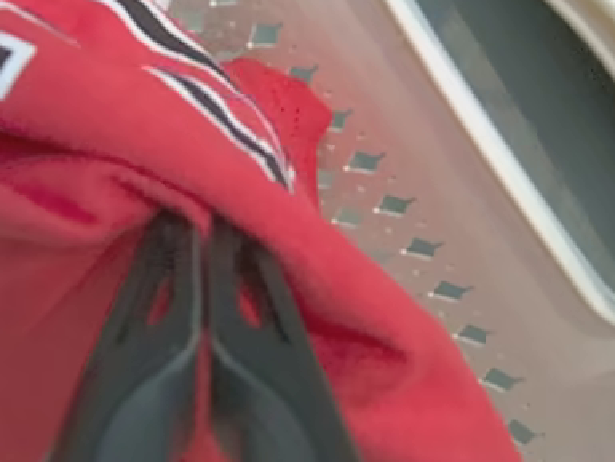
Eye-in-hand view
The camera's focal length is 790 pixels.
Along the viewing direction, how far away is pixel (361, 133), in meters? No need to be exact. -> 0.18 m.
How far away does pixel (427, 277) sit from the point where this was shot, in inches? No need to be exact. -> 8 in.
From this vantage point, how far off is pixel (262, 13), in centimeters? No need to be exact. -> 17 cm.
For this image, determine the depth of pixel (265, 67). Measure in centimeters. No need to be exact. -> 17 cm.
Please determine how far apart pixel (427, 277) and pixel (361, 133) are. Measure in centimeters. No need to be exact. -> 4 cm.
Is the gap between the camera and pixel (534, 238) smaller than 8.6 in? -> Yes.
